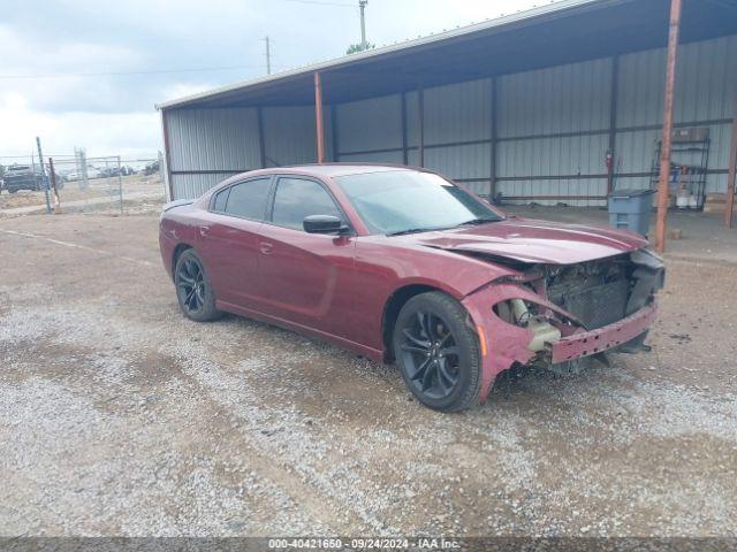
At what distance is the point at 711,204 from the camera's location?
14.0 metres

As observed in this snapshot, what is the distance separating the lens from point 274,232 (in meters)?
4.89

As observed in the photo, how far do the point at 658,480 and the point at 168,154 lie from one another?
19.6m

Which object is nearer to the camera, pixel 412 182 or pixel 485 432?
pixel 485 432

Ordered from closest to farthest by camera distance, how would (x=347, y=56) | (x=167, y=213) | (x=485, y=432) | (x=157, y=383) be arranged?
(x=485, y=432), (x=157, y=383), (x=167, y=213), (x=347, y=56)

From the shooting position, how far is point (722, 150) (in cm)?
1421

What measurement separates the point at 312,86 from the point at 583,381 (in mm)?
14799

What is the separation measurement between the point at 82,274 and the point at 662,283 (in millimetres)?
7950

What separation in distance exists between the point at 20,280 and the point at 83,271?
85 centimetres

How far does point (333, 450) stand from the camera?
3334 mm

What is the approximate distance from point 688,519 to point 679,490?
0.23 m

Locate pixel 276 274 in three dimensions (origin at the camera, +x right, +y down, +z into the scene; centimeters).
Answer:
(-74, -1, 484)

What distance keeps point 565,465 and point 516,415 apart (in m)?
0.60

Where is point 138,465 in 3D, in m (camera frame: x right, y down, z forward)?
(-1.24, 1.02, 3.24)

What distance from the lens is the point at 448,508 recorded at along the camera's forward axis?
9.09 feet

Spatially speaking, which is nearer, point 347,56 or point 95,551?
point 95,551

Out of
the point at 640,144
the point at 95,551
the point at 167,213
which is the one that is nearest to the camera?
the point at 95,551

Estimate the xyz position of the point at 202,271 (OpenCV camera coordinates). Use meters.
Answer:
(-1.62, -0.04, 5.85)

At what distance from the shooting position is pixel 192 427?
367 centimetres

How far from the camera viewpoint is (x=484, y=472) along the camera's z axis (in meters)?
3.06

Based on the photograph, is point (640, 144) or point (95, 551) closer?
point (95, 551)

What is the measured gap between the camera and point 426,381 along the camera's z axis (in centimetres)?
378

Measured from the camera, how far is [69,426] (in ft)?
12.2
